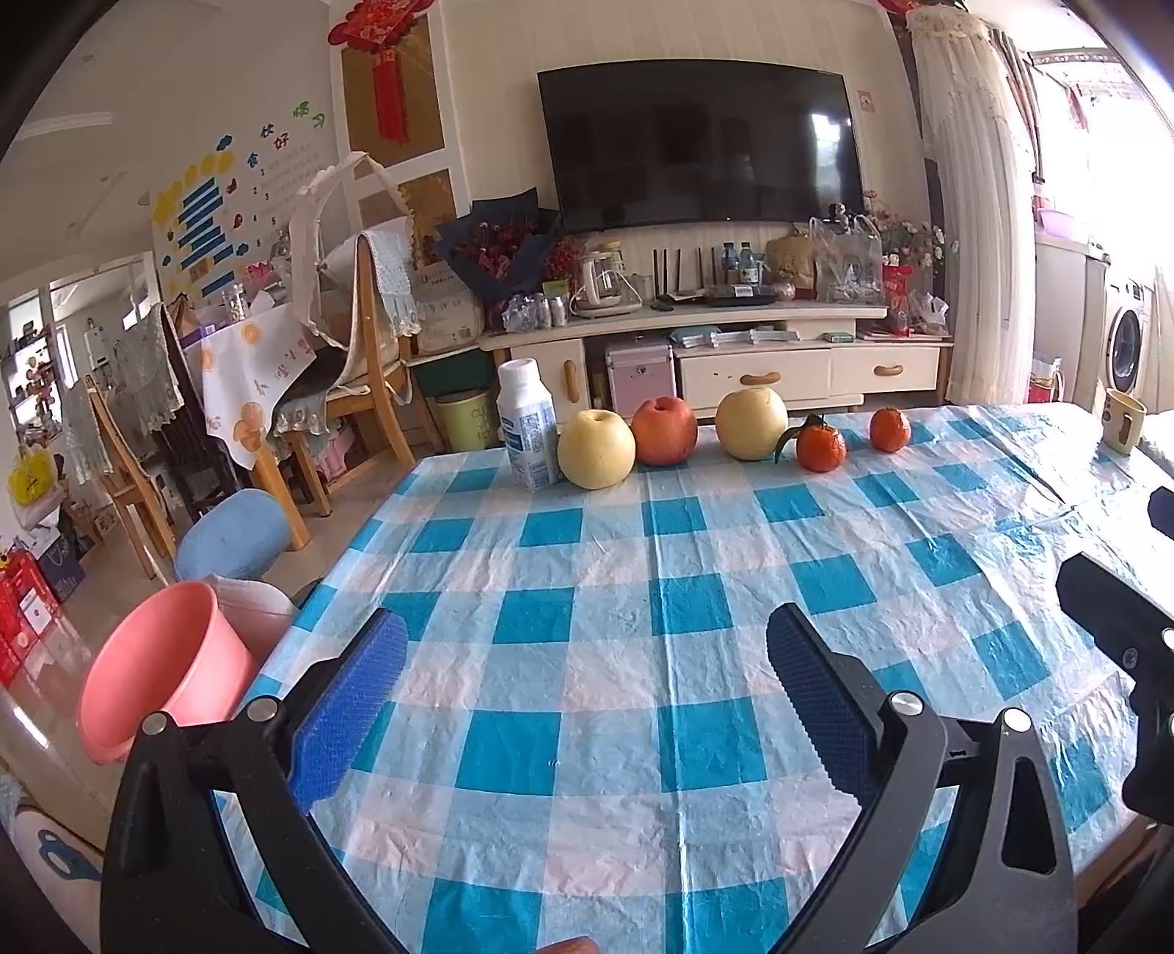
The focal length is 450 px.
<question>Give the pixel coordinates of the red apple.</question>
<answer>(665, 430)</answer>
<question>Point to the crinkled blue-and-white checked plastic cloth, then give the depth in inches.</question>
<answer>(588, 588), 13 in</answer>
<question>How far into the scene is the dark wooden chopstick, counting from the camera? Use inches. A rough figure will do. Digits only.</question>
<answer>not in the image</answer>
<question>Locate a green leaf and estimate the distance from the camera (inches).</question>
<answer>(784, 439), 18 in</answer>
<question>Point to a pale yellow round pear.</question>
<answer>(596, 448)</answer>
